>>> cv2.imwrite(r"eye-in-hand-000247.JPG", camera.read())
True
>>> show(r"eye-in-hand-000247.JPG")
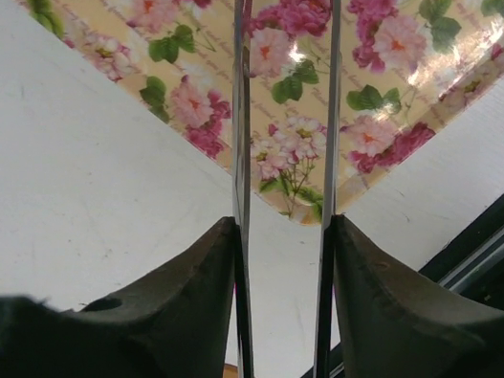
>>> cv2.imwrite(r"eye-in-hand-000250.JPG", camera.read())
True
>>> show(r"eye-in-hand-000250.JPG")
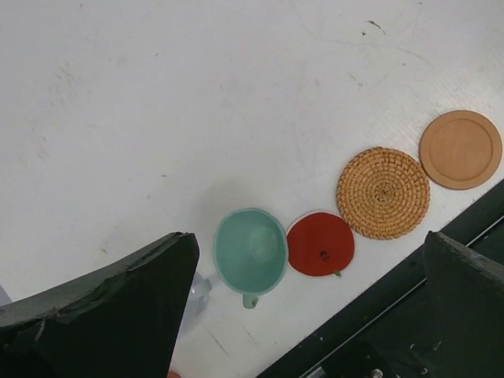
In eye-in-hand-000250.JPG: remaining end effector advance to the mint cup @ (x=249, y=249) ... 177 mm
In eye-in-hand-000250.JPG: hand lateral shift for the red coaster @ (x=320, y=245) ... 13 mm to the right
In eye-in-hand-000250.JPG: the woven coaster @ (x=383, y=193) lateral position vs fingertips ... 85 mm to the right
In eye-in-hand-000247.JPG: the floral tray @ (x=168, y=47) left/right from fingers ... 79 mm to the left
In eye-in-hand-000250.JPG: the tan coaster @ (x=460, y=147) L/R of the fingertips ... right
